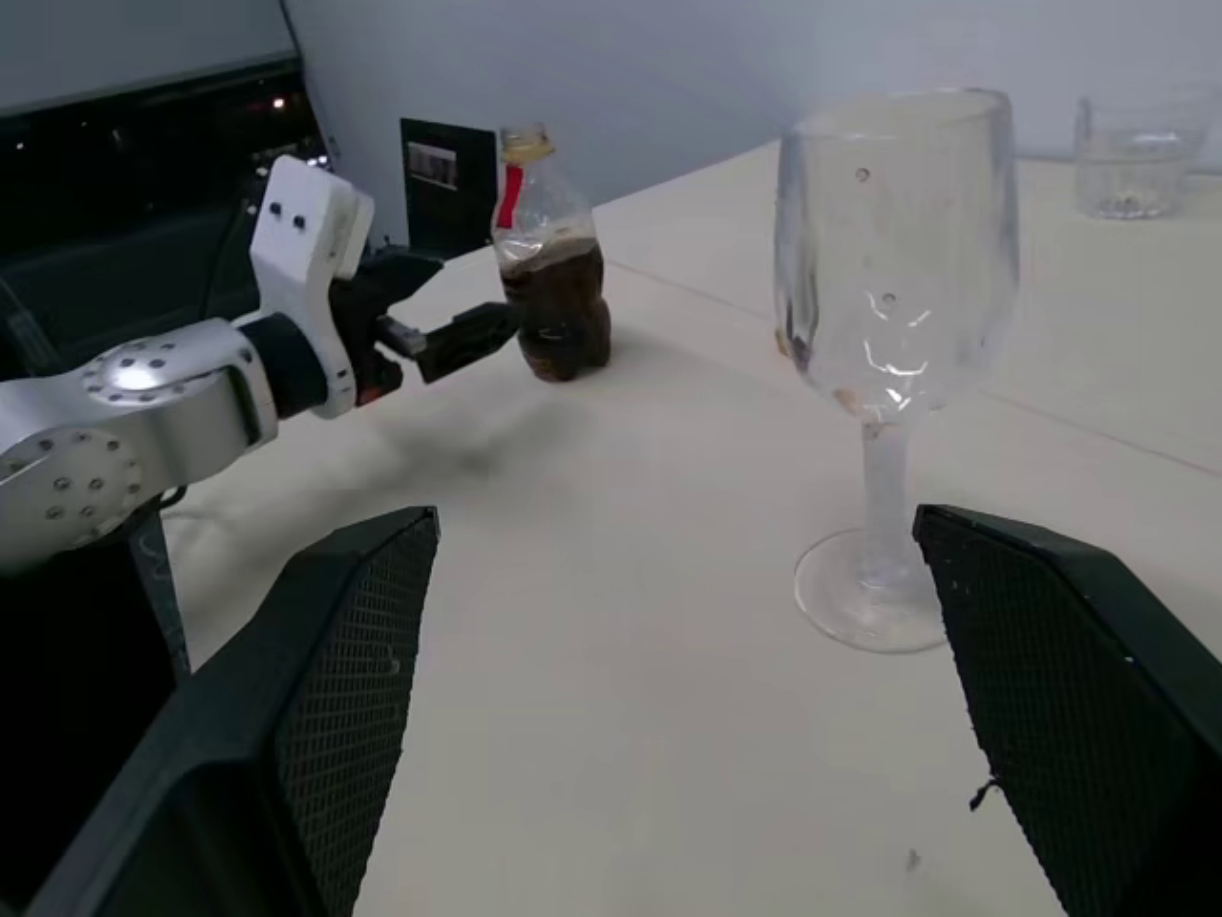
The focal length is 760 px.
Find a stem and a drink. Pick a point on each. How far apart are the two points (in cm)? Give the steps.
Stem: pixel (884, 463), depth ≈ 26.6 cm
Drink: pixel (554, 285), depth ≈ 45.8 cm
Offset across the image ≈ 16.8 cm
Depth offset = 45.8 - 26.6 = 19.2 cm
Straight-line distance = √(offset across the image² + depth offset²) = √(16.8² + 19.2²) = 25.5 cm
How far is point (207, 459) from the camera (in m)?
0.333
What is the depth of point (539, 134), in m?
0.449
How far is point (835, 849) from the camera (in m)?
0.224
